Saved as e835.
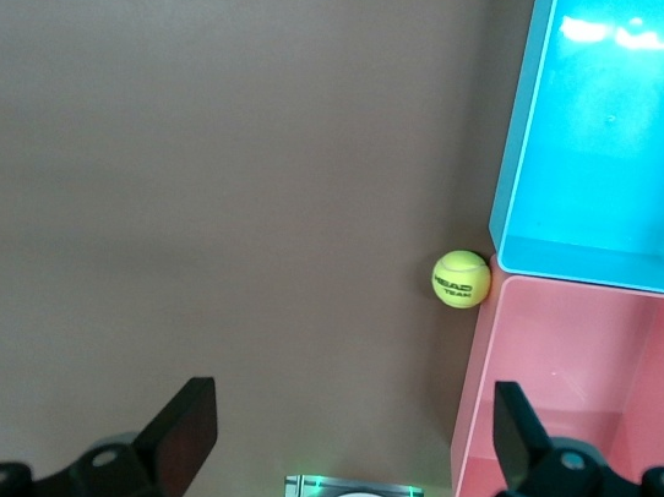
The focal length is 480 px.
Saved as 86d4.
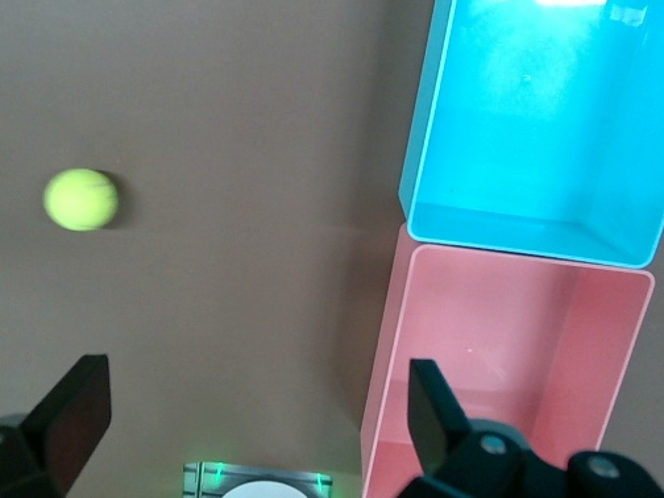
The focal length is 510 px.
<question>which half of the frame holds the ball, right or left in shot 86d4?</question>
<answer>left</answer>
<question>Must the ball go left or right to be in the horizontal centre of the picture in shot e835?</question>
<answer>left</answer>
